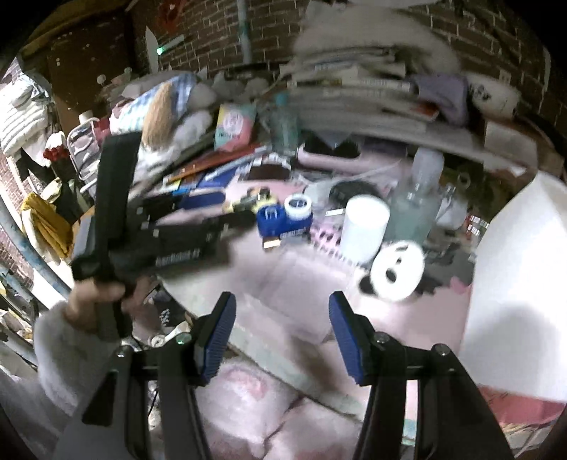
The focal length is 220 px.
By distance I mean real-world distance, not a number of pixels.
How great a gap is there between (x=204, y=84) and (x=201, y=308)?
0.367m

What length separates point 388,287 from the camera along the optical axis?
0.511ft

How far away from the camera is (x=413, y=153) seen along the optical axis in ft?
0.949

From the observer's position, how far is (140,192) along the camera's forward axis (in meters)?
0.317

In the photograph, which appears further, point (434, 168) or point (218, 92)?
point (218, 92)

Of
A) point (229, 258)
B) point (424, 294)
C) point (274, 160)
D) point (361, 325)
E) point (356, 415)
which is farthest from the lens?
point (274, 160)

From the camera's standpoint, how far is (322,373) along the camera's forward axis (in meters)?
0.137

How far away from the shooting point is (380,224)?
0.538ft

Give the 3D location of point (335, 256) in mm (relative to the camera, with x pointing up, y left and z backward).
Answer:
(-16, -51, -210)

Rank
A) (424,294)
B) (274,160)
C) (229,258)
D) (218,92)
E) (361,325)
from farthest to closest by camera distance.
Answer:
(218,92) > (274,160) > (229,258) > (424,294) > (361,325)

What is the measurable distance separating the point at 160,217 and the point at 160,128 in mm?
159

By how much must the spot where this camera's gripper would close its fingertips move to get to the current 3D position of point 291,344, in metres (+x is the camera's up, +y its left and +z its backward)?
(-0.045, -0.005, -0.026)

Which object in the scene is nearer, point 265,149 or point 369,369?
point 369,369

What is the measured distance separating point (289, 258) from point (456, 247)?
20.1 centimetres

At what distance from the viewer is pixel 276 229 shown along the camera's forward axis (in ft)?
0.710

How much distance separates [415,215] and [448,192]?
0.506 feet

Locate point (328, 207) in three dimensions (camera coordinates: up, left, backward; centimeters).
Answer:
(4.0, -5.5, -26.0)

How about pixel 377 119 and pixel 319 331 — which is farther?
pixel 377 119

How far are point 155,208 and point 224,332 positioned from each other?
0.163 metres

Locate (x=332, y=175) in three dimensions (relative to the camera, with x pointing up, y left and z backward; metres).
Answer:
(0.094, -0.073, -0.304)

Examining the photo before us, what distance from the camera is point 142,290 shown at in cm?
16.9

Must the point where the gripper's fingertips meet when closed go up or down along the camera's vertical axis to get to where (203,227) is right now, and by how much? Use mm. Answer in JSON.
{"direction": "up", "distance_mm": 46}

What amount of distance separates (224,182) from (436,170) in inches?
11.06

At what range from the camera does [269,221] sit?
213 mm

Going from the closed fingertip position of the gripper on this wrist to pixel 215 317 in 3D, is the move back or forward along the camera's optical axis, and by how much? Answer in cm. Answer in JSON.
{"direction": "back", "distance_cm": 3.5}

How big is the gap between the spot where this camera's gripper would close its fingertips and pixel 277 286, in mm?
64

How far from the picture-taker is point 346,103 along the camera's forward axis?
29.4cm
